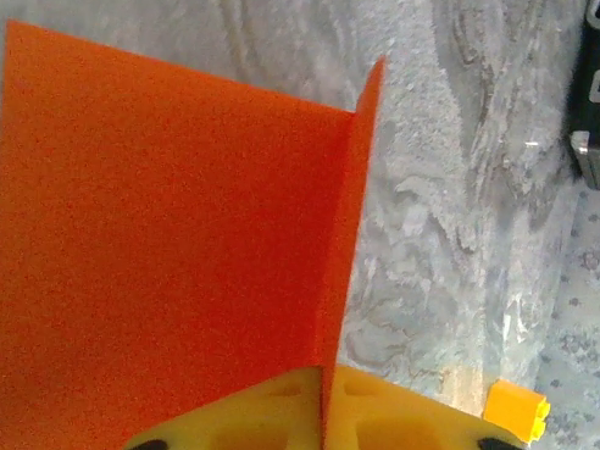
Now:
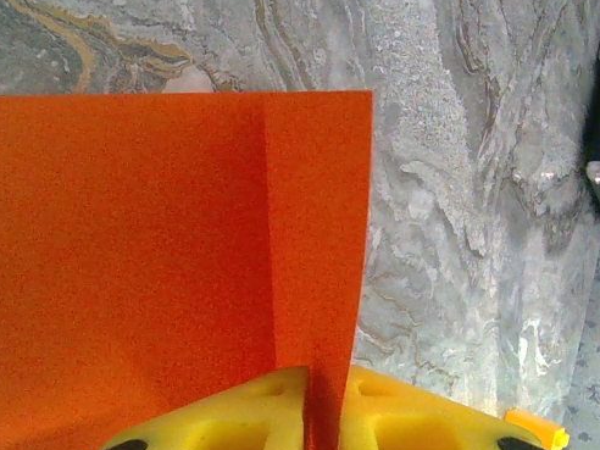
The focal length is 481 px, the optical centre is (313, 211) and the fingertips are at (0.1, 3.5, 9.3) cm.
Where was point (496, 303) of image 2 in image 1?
[484, 291]
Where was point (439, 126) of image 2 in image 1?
[434, 132]
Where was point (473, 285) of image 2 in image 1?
[464, 282]
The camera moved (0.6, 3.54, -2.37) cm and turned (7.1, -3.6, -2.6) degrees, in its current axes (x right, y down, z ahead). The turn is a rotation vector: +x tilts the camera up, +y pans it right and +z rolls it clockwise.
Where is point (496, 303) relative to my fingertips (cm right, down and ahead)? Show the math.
In image 1: (484, 291)
Lens distortion: small
With the camera's turn undone = (484, 291) rotated by (-7.1, 3.6, 2.6) degrees = (519, 366)
Parallax in y = 366 - 303 = 63 px
Pixels from centre = 366 - 211 = 155 px
Depth = (focal length * move down - pixels from centre * move ahead) / parallax = (481 * 3.54 - 155 * (-2.37)) / 63 = (1702.74 - (-367.35)) / 63 = 2070.09 / 63 = 32.9 cm
Right of the camera ~ 12.7 cm
Down from the camera ~ 6.3 cm
From the fingertips = (right, down, depth) - fingertips = (12.7, 6.3, 32.9) - (0.1, 3.5, 9.3) = (12.6, 2.8, 23.6) cm
Would the fingertips close on that exact spot? no
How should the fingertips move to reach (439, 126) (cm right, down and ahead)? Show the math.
In image 1: (434, 132)
Lens distortion: small
With the camera's turn undone = (434, 132) rotated by (-7.1, 3.6, 2.6) degrees = (467, 198)
Parallax in y = 198 - 126 = 72 px
Pixels from centre = 198 - 211 = -13 px
Depth = (focal length * move down - pixels from centre * move ahead) / parallax = (481 * 3.54 - (-13) * (-2.37)) / 72 = (1702.74 - 30.81) / 72 = 1671.93 / 72 = 23.2 cm
Right of the camera = (x - centre x) * depth / focal length = (439 - 313) * 23.2 / 481 = 6.1 cm
Down from the camera = (y - centre y) * depth / focal length = (126 - 211) * 23.2 / 481 = -4.1 cm
From the fingertips = (right, down, depth) - fingertips = (6.1, -4.1, 23.2) - (0.1, 3.5, 9.3) = (6.0, -7.6, 13.9) cm
Would the fingertips close on that exact spot? no
